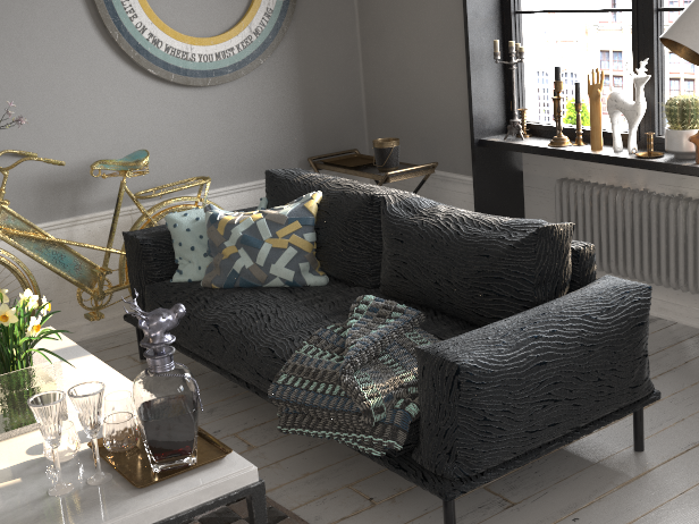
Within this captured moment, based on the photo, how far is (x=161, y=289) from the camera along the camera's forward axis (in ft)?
14.1

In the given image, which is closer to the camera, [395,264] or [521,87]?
[395,264]

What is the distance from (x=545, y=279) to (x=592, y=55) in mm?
43254

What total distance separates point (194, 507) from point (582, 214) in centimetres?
287

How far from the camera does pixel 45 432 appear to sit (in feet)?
7.65

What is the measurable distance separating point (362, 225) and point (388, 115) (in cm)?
168

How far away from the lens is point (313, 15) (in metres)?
5.37

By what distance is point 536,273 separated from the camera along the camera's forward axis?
3.24 meters

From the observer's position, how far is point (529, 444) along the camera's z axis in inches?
115

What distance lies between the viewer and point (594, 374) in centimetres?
299

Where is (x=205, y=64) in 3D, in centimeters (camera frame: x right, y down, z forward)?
(-71, -99, 504)

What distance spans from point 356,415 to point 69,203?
2402 millimetres

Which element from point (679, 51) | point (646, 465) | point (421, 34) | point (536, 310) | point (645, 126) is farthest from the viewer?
point (421, 34)

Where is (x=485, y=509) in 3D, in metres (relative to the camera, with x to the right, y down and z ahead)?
(0.42, 0.76, 3.09)

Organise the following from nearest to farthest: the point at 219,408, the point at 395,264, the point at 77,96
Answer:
the point at 395,264 → the point at 219,408 → the point at 77,96

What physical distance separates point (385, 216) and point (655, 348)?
1336mm

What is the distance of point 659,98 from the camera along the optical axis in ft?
13.8

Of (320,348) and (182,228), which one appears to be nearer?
(320,348)

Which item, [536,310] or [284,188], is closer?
[536,310]

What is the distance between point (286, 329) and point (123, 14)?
1.98m

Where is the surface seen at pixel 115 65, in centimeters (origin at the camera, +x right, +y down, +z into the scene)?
(-111, -94, 483)

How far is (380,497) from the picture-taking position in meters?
3.23

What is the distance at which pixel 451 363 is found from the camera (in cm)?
272
